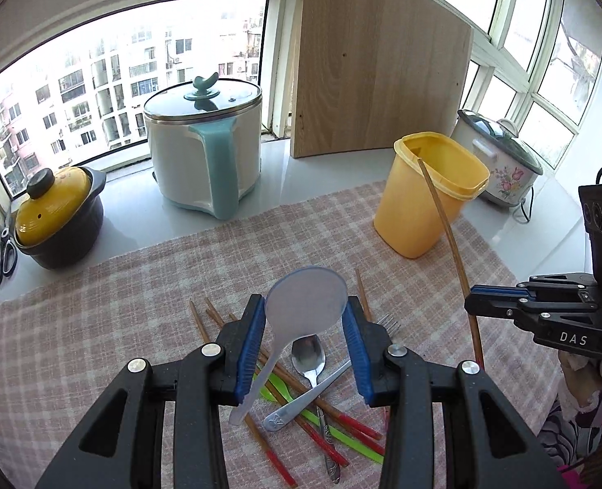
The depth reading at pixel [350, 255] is 33.0 cm.
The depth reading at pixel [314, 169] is 44.8 cm.
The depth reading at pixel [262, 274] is 29.4 cm.
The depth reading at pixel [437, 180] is 23.3 cm.
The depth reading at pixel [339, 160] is 48.1 cm.
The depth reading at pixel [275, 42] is 35.0 cm.
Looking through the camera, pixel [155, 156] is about 28.1 cm away.
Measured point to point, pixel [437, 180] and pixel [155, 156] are 34.5 cm apart.
